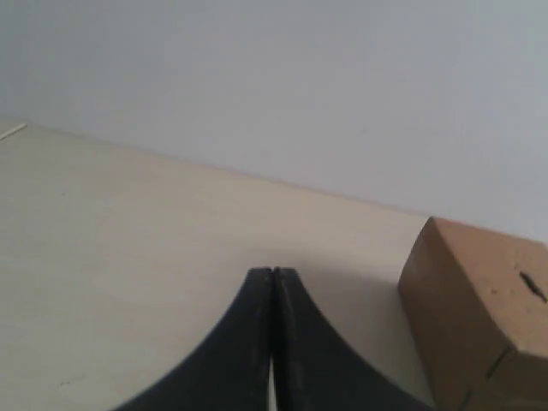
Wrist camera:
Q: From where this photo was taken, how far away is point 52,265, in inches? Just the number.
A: 16.1
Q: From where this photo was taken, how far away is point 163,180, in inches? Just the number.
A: 24.3
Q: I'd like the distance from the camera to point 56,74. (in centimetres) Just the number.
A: 64.1
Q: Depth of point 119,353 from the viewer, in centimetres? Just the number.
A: 33.7
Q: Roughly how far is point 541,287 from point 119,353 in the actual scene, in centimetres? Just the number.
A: 36.4
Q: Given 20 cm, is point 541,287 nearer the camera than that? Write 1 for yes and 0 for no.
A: 0
